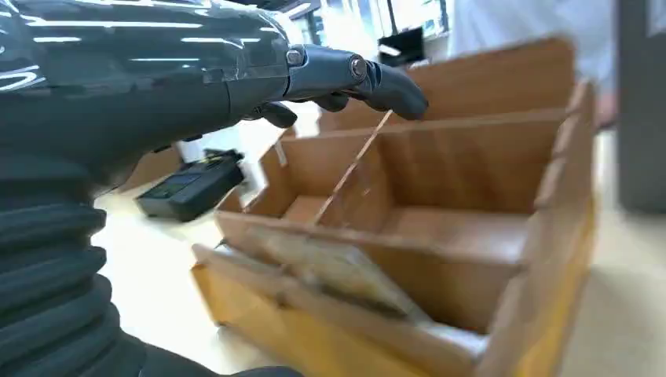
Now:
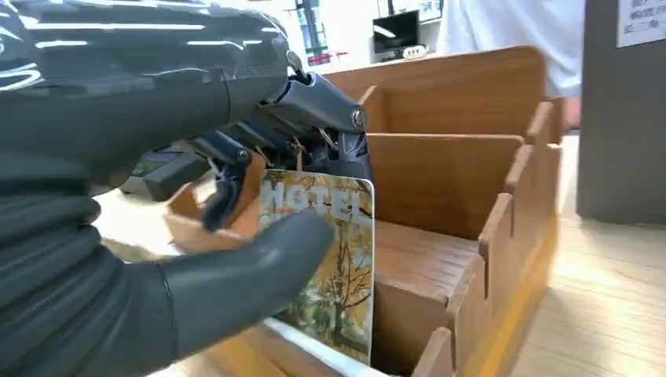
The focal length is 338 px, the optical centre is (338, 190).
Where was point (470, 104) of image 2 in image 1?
[500, 94]
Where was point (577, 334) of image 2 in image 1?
[628, 313]
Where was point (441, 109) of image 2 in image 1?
[472, 102]
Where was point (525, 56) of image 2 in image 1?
[551, 46]
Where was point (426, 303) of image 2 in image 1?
[488, 266]
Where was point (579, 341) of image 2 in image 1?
[631, 319]
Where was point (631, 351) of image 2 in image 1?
out of view
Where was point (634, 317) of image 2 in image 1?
out of view
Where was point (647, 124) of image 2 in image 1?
out of view
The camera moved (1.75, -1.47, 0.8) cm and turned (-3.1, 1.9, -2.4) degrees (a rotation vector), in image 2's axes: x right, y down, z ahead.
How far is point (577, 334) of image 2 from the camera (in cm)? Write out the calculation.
Same point in image 1: (628, 313)
Lens distortion: small
Without the rotation = (628, 313) rotated by (3.1, -1.9, 2.4) degrees = (599, 301)
Disparity in y = 301 - 334 = -33 px
Pixels from centre = 301 - 190 = 111 px
Depth = (focal length × move down - pixels from centre × move ahead) / disparity = (338 × (-1.47) - 111 × 0.8) / (-33) = (-496.86 - 88.8) / (-33) = -585.66 / (-33) = 17.7 cm
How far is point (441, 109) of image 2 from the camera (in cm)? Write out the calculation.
Same point in image 1: (472, 102)
Lens distortion: small
Without the rotation = (472, 102) rotated by (3.1, -1.9, 2.4) degrees = (465, 89)
Disparity in x = 465 - 441 = 24 px
Pixels from centre = 465 - 338 = 127 px
Depth = (focal length × move right - pixels from centre × move ahead) / disparity = (338 × 1.75 - 127 × 0.8) / 24 = (591.5 - 101.6) / 24 = 489.9 / 24 = 20.4 cm
